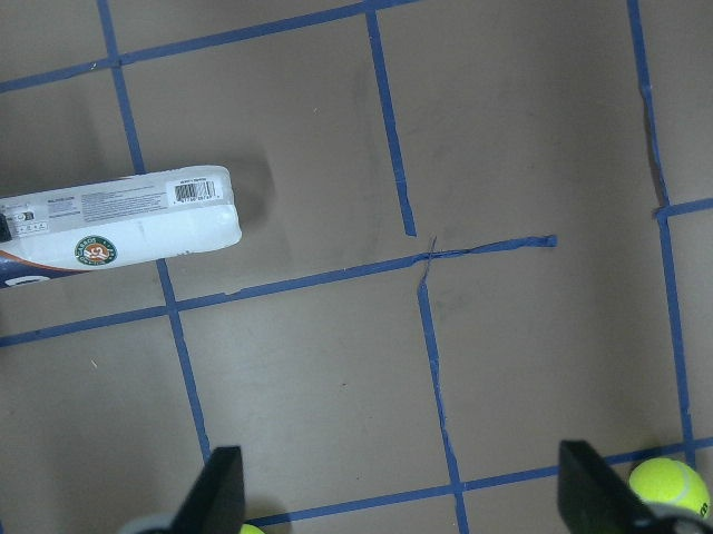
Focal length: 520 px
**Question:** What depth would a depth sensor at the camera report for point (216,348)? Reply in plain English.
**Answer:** 514 mm or so.

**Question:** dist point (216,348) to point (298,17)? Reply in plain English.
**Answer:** approx 325 mm

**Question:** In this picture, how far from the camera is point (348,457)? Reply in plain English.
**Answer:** That's 526 mm.

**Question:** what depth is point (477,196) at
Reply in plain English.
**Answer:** Around 492 mm.

